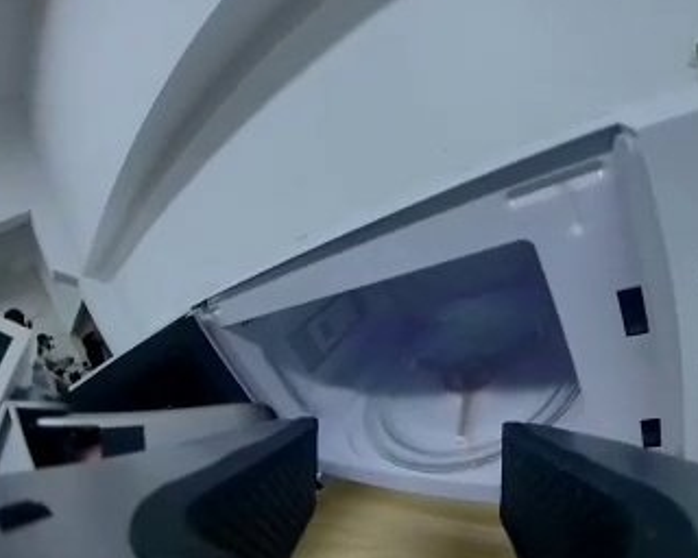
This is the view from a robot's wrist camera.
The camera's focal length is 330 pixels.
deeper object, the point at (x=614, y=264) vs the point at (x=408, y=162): point at (x=408, y=162)
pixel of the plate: (x=446, y=426)
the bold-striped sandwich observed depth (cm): not found
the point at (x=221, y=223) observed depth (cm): 105
